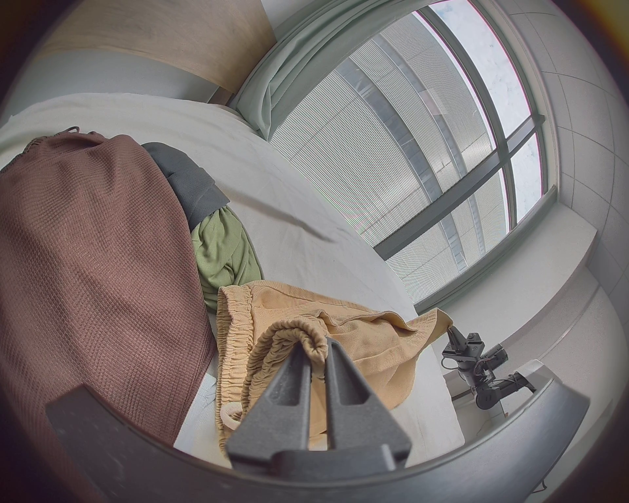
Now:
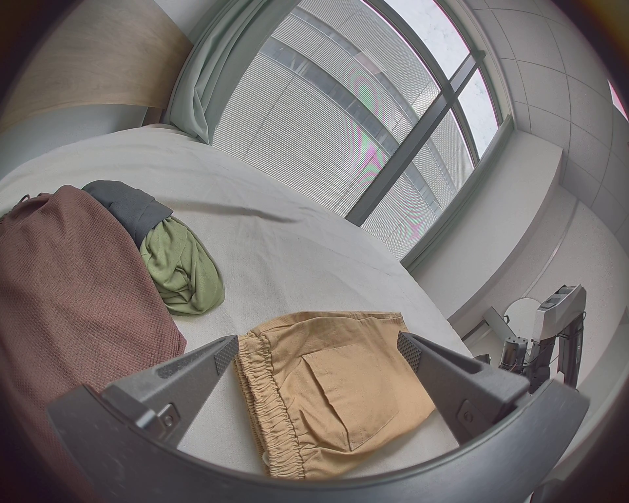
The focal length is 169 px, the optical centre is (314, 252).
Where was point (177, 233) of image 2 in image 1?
[232, 228]
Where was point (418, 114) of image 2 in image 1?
[466, 164]
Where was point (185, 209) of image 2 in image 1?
[238, 201]
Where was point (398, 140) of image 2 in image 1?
[441, 185]
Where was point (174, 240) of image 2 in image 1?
[228, 235]
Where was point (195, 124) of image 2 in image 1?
[260, 118]
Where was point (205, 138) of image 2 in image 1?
[266, 134]
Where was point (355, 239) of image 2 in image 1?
[380, 273]
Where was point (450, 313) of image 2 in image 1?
[447, 370]
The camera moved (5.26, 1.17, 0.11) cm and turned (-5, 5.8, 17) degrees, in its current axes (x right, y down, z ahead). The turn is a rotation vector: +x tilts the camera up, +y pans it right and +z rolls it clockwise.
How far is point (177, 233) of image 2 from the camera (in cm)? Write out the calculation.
Same point in image 1: (232, 228)
Lens distortion: too large to triangulate
Estimated depth ≈ 18.8 cm
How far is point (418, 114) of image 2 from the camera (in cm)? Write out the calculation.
Same point in image 1: (466, 164)
Lens distortion: too large to triangulate
Estimated depth ≈ 104.5 cm
